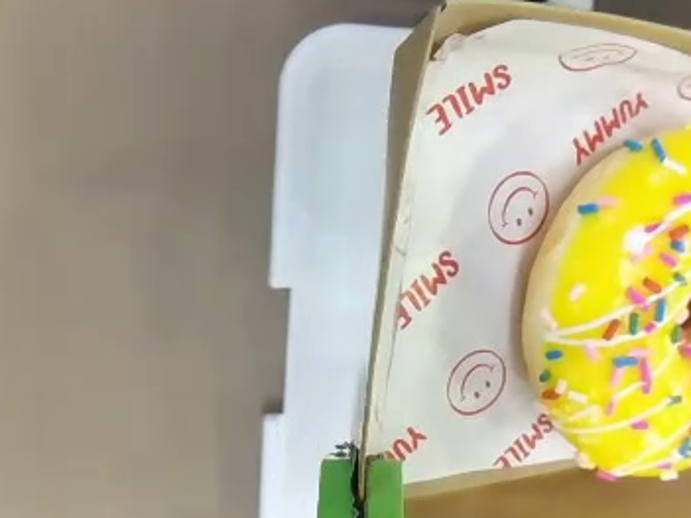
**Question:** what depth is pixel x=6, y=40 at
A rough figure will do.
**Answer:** 0.44 metres.

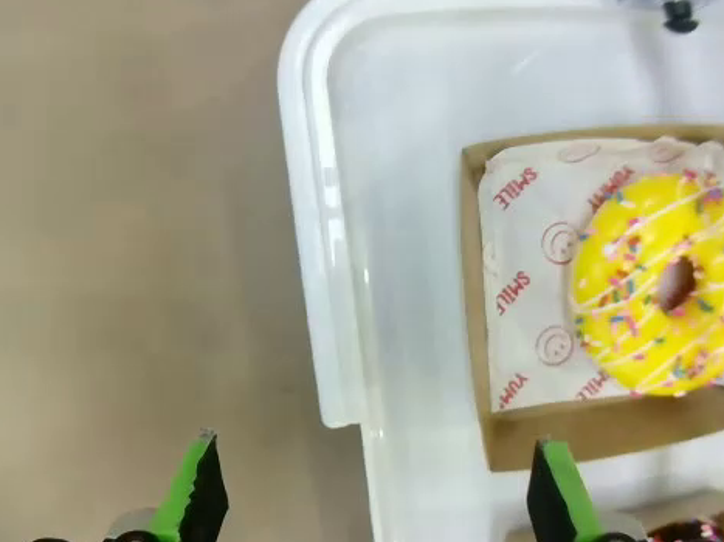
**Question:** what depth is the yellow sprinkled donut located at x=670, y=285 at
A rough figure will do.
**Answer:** 0.21 metres.

